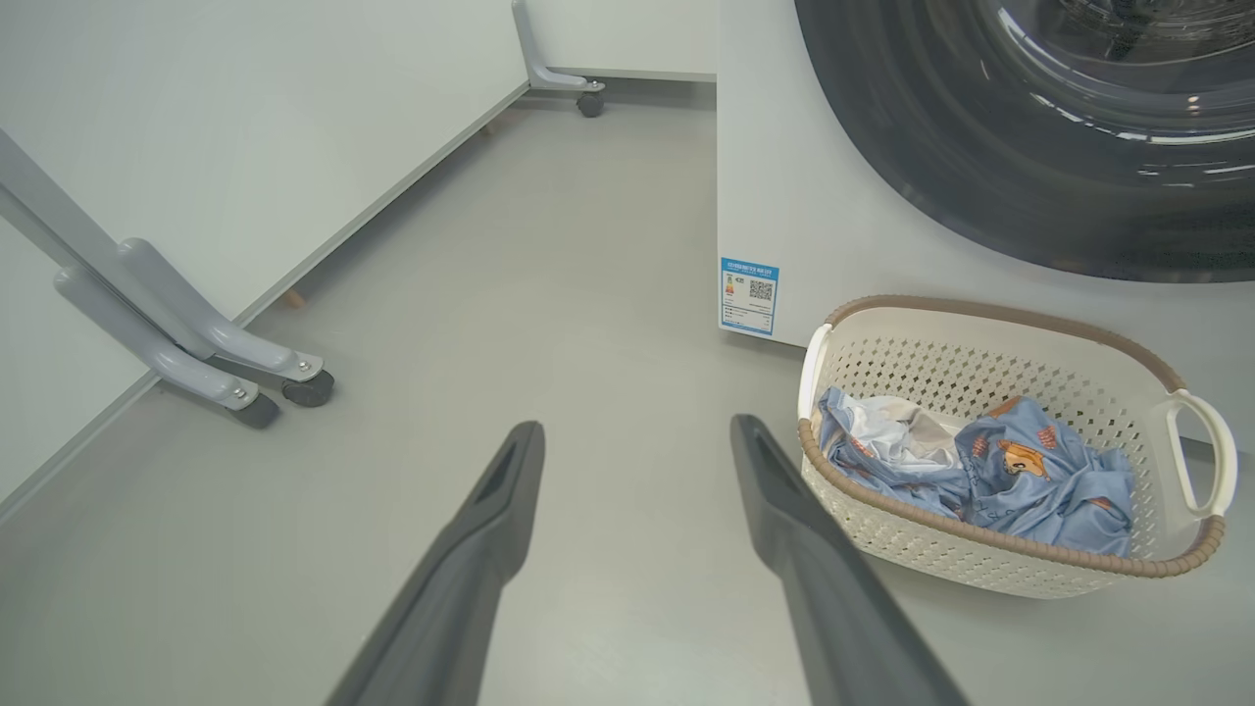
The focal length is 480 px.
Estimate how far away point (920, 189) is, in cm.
36.9
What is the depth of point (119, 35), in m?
0.508
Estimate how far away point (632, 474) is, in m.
0.546
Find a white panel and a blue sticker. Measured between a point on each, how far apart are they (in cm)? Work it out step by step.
White panel: pixel (246, 117), depth ≈ 65.0 cm
Blue sticker: pixel (751, 296), depth ≈ 56.8 cm
Difference across the image ≈ 73.0 cm
Depth difference = 65.0 − 56.8 = 8.2 cm
Distance = √(difference across the image² + depth difference²) = √(73.0² + 8.2²) = 73.5 cm
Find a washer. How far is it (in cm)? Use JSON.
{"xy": [814, 176], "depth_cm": 43.1}
